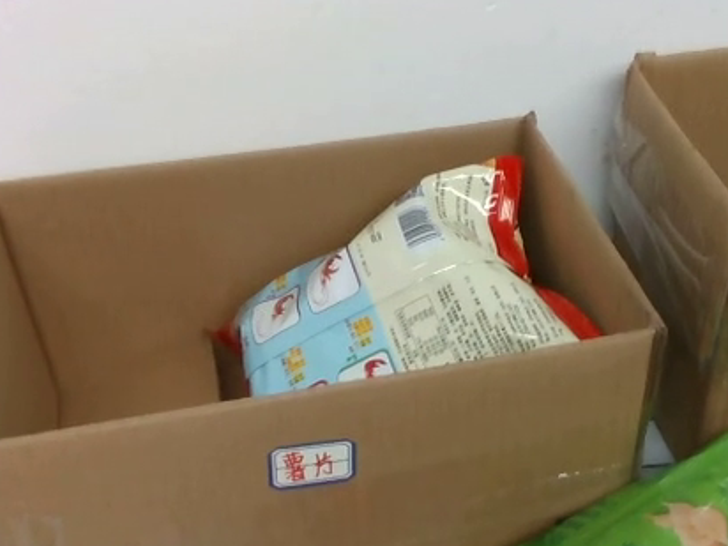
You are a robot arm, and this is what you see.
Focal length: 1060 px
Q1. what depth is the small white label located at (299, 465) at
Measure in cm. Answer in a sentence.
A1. The depth of the small white label located at (299, 465) is 47.7 centimetres.

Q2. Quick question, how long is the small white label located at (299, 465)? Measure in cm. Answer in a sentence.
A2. The span of the small white label located at (299, 465) along its longest direction is 3.7 centimetres.

